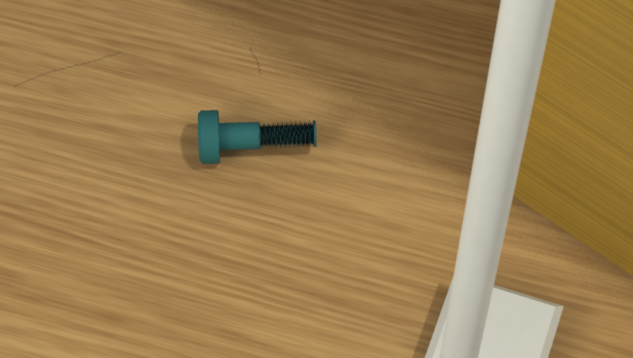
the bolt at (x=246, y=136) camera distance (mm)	457
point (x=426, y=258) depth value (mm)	449
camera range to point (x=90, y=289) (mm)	442
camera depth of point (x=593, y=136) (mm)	413
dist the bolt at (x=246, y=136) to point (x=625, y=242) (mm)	108
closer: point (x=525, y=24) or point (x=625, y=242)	point (x=525, y=24)
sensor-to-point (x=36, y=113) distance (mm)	473
